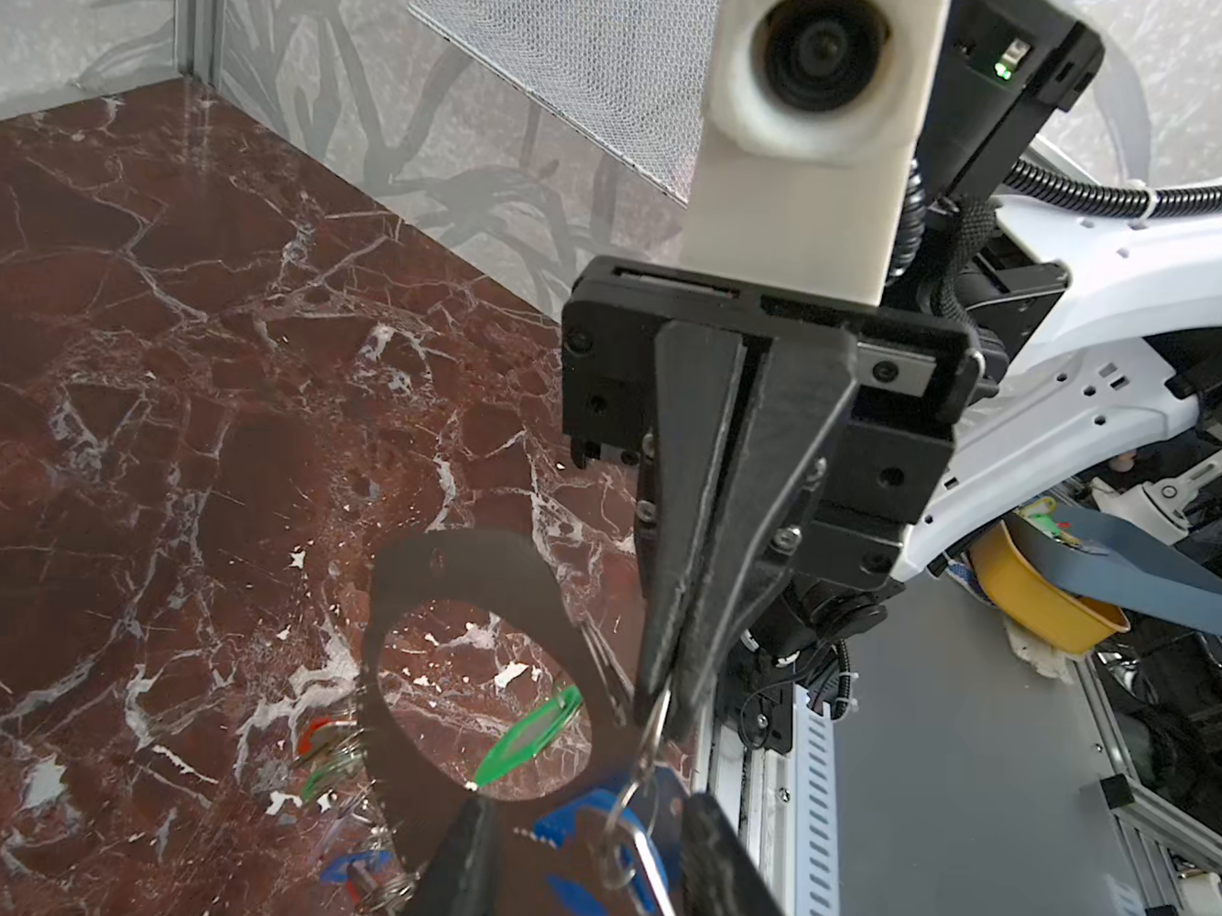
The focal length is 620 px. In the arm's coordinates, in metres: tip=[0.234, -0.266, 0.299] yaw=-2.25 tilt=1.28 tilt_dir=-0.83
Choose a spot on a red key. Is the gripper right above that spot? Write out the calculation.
Red key: at (317, 736)
Where the gripper would land: below the picture
Gap right in the picture ≈ -0.031 m
Gap up in the picture ≈ 0.123 m
Picture right, in the arm's axes = (cos(yaw), sin(yaw)) = (cos(-2.25), sin(-2.25)) = (-0.628, -0.778)
Picture up, in the arm's axes = (-sin(yaw), cos(yaw)) = (0.778, -0.628)
Move = gap right × picture right + gap up × picture up = -0.031 × (-0.628, -0.778) + 0.123 × (0.778, -0.628) = (0.115, -0.053) m
New position = tip + move = (0.234, -0.266) + (0.115, -0.053) = (0.349, -0.319) m
Distance to move = √(0.115² + (-0.053)²) = 0.127 m
Lined up (within 0.02 m)? 0.127 ≥ 0.02, so no
